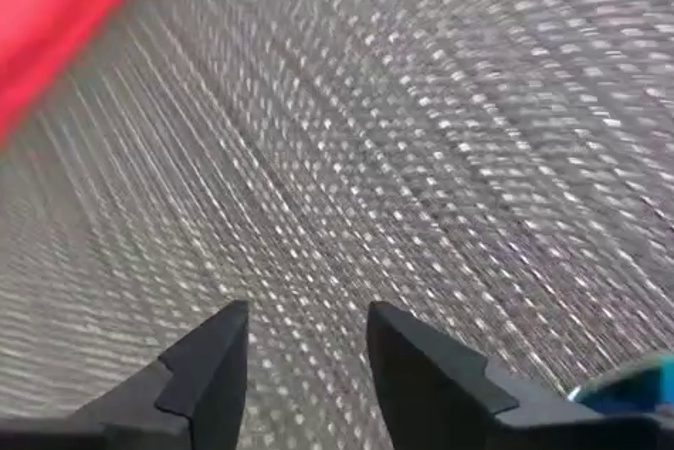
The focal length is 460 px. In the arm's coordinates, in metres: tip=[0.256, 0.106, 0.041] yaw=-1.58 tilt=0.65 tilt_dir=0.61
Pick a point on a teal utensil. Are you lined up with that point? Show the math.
Teal utensil: at (663, 398)
Spot straight below the gripper: (367, 326)
Offset right in the image ~ 0.078 m
Offset up in the image ~ -0.018 m
Image right, in the arm's axes = (cos(yaw), sin(yaw)) = (cos(-1.58), sin(-1.58)) = (-0.009, -1.000)
Image up, in the arm's axes = (-sin(yaw), cos(yaw)) = (1.000, -0.009)
Move = offset right * image right + offset up * image up = 0.078 * (-0.009, -1.000) + (-0.018) * (1.000, -0.009) = (-0.019, -0.078) m
Goal = tip + move = (0.256, 0.106) + (-0.019, -0.078) = (0.237, 0.028) m
Length of the move = sqrt((-0.019)**2 + (-0.078)**2) = 0.080 m
Lined up (within 0.02 m)? 0.080 >= 0.02, so no
